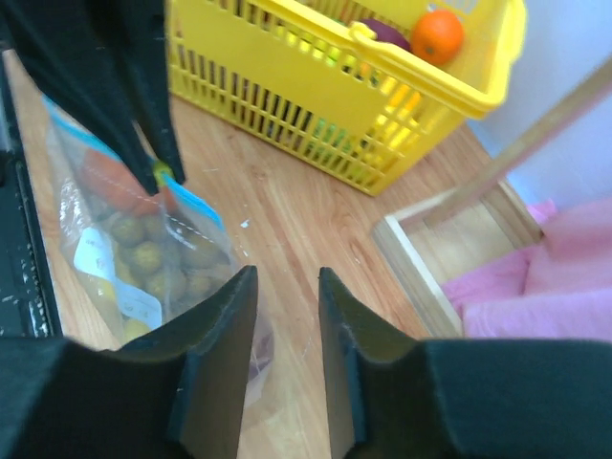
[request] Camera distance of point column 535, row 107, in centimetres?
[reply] about 60.8 cm
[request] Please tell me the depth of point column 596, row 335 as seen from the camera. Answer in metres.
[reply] about 0.218 m
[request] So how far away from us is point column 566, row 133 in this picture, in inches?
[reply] about 22.7 in
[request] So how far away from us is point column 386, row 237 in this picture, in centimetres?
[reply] about 49.8 cm
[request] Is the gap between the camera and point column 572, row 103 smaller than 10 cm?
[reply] no
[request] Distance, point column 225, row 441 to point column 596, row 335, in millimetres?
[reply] about 232 mm
